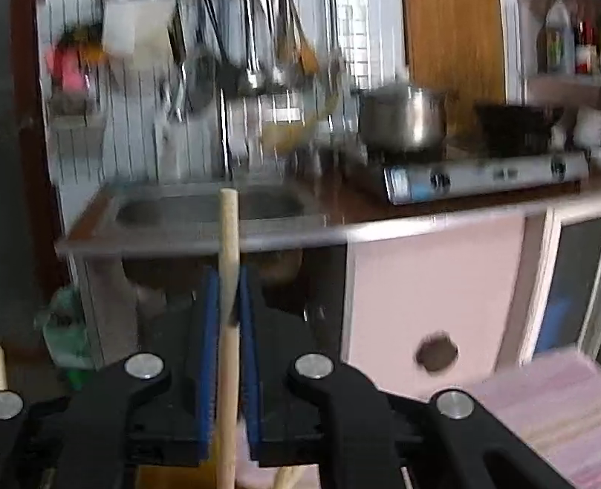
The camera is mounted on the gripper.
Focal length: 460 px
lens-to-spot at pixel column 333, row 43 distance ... 1.36 meters
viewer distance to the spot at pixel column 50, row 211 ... 1.38 meters
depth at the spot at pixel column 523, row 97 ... 1.63 meters
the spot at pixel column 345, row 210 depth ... 1.08 meters
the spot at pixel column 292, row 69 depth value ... 1.31 meters
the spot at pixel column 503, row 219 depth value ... 1.15 meters
